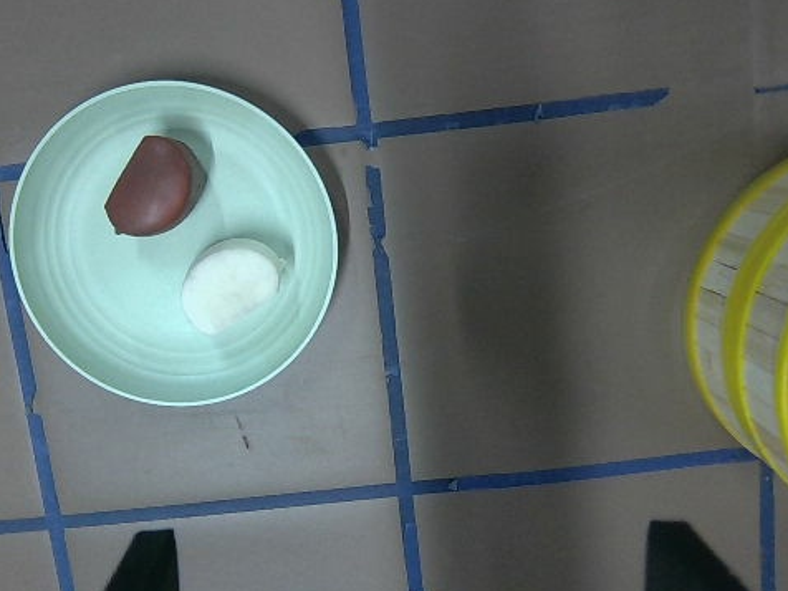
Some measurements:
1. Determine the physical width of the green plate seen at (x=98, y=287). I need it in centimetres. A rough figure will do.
20 cm
